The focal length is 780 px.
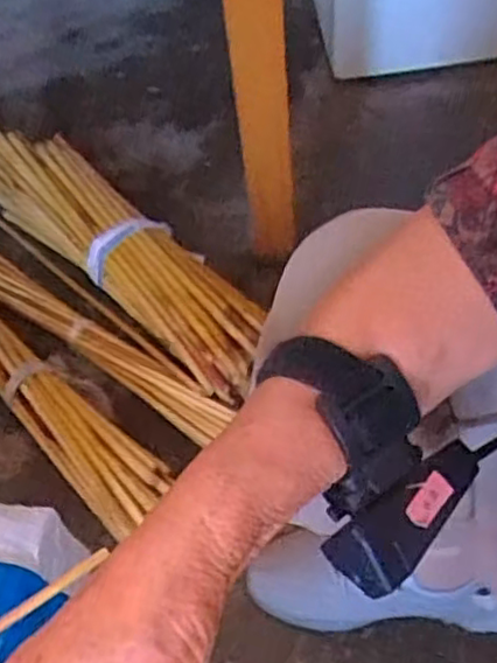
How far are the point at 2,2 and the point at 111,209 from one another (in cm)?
55.2

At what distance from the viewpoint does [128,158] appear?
1081 mm

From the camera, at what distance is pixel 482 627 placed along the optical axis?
646 millimetres

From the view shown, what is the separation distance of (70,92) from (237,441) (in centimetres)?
91.1

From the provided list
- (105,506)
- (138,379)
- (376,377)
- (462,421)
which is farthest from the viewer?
(138,379)

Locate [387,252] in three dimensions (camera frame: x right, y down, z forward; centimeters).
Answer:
(5.6, -3.2, 31.8)

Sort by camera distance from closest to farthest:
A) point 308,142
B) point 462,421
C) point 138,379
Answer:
point 462,421, point 138,379, point 308,142

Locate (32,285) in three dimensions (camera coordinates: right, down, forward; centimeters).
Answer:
(-25.6, -5.4, 90.2)

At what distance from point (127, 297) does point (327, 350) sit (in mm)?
583

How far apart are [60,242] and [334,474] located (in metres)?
0.713

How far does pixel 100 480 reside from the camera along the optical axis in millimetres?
731

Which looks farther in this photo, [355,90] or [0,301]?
[355,90]

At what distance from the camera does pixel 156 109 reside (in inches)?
41.36

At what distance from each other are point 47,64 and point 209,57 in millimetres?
259

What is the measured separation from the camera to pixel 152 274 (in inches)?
33.02

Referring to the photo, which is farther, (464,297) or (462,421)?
(462,421)

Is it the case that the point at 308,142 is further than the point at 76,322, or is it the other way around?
the point at 308,142

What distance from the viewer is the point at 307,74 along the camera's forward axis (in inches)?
39.10

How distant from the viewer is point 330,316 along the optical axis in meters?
0.306

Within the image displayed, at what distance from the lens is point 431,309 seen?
30.9 centimetres

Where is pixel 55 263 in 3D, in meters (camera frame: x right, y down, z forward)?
(-0.237, -0.084, 0.938)

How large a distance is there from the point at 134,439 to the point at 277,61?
394 millimetres

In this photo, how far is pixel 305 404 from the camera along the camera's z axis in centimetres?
29.0
